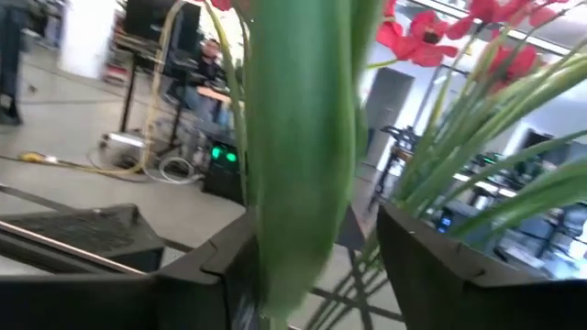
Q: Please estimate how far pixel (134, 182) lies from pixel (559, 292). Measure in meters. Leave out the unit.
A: 2.68
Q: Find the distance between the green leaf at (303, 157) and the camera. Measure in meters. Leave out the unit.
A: 0.08
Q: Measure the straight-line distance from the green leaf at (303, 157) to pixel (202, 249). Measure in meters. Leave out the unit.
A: 0.03
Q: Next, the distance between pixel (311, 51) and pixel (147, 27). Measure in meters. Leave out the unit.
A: 3.02
